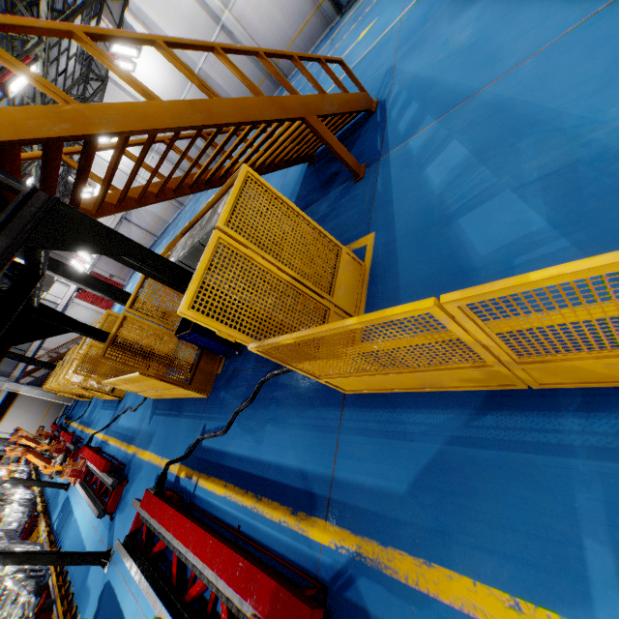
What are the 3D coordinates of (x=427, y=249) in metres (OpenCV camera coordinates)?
(1.52, -0.78, 3.98)

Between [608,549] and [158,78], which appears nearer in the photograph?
[608,549]

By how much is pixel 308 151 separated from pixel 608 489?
27.3 feet

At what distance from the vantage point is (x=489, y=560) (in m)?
2.20

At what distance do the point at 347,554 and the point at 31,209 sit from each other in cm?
405

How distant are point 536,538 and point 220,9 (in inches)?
863

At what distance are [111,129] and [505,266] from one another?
4.19 metres

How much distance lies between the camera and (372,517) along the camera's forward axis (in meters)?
2.95

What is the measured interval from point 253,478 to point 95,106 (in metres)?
4.83

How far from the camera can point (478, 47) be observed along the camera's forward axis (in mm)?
5195

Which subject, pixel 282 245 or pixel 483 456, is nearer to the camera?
pixel 483 456

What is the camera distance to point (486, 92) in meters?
4.52

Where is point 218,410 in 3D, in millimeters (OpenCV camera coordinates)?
(-1823, 2016, 6172)

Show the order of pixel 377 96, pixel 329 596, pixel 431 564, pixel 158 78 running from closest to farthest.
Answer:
pixel 431 564, pixel 329 596, pixel 377 96, pixel 158 78

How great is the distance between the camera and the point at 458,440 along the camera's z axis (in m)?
2.70

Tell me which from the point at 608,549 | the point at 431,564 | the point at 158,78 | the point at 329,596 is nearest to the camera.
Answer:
the point at 608,549

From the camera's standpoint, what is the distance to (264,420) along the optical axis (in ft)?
16.1

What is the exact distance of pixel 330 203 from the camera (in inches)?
262

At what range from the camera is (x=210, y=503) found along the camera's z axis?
4.96 m

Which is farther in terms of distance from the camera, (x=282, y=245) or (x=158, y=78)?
(x=158, y=78)

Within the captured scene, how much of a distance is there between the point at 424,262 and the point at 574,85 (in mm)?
2484

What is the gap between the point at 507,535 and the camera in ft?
7.20

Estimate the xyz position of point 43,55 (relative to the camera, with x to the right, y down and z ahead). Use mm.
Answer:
(-10055, -9581, 11680)
